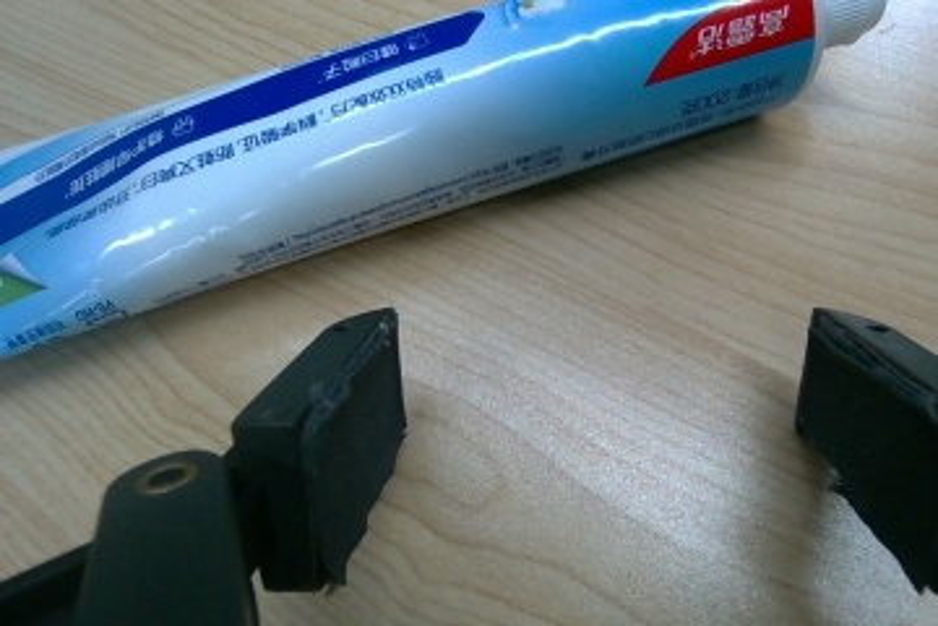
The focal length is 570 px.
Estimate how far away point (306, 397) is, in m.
0.066
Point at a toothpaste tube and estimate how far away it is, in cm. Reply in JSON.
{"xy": [209, 189], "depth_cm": 10.4}
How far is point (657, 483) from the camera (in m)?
0.102
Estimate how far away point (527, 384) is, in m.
0.111
